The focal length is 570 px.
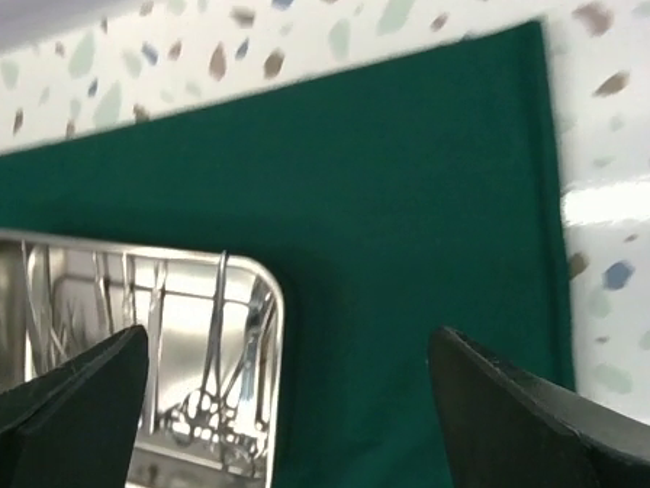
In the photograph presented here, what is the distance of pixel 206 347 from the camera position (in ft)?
1.257

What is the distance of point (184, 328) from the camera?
38.8cm

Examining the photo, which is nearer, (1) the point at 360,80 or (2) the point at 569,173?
(2) the point at 569,173

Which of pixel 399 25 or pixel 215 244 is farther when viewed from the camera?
pixel 215 244

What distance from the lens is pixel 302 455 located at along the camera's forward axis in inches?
14.30

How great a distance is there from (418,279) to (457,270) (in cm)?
2.3

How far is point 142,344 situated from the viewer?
0.462 feet

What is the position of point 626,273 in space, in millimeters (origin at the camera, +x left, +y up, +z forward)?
(-158, -16, 307)

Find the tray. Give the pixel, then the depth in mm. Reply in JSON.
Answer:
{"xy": [187, 324], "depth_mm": 387}

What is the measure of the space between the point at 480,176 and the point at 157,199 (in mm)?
213

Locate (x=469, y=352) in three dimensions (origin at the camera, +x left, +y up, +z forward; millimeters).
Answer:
(-30, -23, 120)

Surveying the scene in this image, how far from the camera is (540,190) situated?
31.6cm

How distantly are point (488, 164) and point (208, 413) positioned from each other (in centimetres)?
24.1

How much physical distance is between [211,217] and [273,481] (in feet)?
0.591

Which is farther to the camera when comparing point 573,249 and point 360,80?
point 360,80

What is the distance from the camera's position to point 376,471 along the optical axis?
347 mm

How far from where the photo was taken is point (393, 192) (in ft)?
1.122

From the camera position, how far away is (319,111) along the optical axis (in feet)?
1.163
